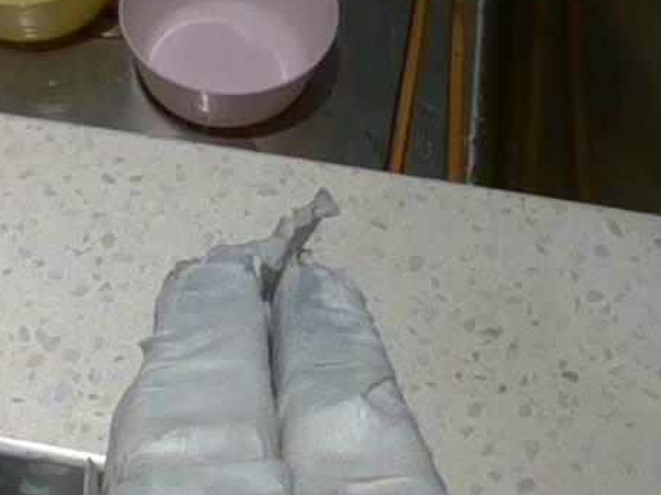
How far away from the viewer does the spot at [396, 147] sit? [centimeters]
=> Depth: 52.4 centimeters.
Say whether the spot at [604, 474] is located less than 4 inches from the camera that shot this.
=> no
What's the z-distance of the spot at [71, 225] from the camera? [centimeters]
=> I'd say 25.1 centimeters.
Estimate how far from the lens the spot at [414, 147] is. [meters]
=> Its depth is about 0.530 meters.
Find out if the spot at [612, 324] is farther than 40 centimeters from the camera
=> no
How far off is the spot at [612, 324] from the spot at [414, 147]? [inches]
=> It comes to 11.2 inches.
